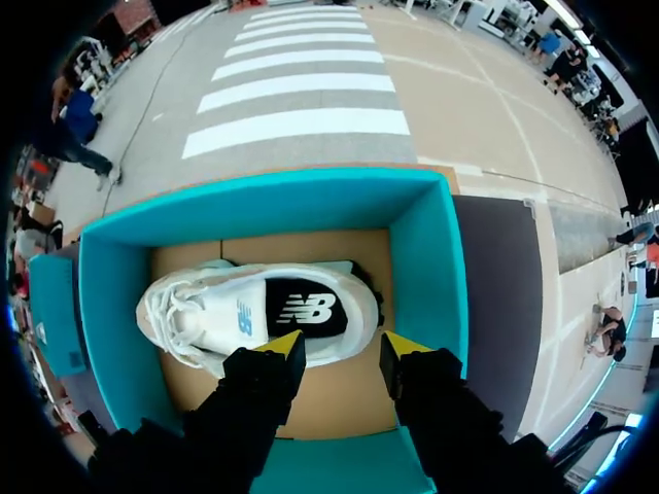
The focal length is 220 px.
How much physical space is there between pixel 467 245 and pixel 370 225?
0.15 metres

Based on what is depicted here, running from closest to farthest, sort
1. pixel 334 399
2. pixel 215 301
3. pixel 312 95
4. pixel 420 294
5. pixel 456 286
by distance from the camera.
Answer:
pixel 456 286 < pixel 215 301 < pixel 420 294 < pixel 334 399 < pixel 312 95

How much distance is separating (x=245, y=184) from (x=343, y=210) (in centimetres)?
9.0

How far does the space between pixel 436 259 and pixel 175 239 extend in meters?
0.28

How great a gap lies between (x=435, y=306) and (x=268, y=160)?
0.27 m

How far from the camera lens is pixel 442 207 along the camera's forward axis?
13.3 centimetres

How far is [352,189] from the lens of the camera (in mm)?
145

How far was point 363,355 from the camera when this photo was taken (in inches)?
9.49

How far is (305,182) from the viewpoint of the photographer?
0.13 m

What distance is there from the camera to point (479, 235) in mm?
280

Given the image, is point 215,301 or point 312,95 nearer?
point 215,301

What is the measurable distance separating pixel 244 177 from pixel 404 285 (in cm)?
17.9

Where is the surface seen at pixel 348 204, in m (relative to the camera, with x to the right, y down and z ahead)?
(0.004, -0.040, 0.173)

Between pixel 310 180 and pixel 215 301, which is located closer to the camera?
pixel 310 180

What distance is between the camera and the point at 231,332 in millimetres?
145

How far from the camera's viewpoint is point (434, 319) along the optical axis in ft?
0.51

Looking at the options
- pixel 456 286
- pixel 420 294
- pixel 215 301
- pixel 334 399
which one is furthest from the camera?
pixel 334 399

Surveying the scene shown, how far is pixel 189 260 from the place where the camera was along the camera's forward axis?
0.24 metres

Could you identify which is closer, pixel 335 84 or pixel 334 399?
pixel 334 399

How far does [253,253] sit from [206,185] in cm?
13.6

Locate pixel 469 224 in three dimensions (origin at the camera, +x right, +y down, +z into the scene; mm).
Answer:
(185, -42, 281)

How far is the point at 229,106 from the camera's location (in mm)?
286

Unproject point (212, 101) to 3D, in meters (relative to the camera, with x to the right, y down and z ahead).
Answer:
(-0.255, -0.295, 0.285)
